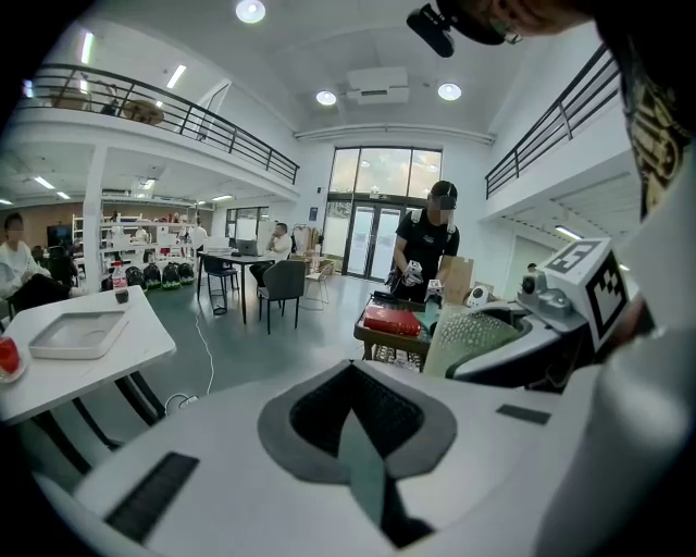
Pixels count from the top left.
As for the spot at pixel (320, 362) and the spot at pixel (369, 296), the farther away is the spot at pixel (369, 296).
Relative to the camera, the spot at pixel (356, 314) sits at a depth of 2.4 meters.
In terms of distance to the camera, between the spot at pixel (465, 264) and the spot at pixel (248, 318) the larger belongs to the spot at pixel (465, 264).
The spot at pixel (413, 137) is at a depth of 3.4 meters.
Seen from the camera, the spot at pixel (256, 329) lies at a depth of 1.6 meters.
Going straight from the spot at pixel (369, 296) to the spot at pixel (356, 314) covers 1.1 meters.
The 3D distance between the spot at pixel (465, 264) and the spot at pixel (320, 362) comes to 3.8 meters.
